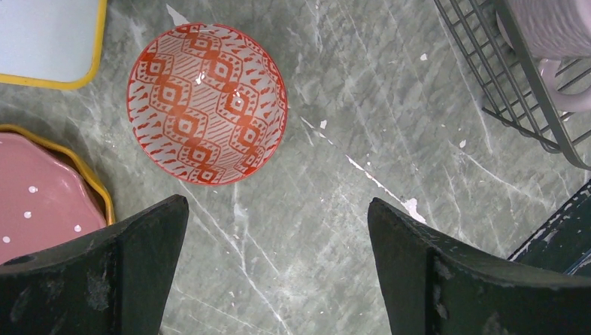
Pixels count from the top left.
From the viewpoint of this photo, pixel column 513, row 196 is 34.4 centimetres away.
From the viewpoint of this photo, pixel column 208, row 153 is 27.7 centimetres away.
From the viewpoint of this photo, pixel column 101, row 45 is 26.5 centimetres away.
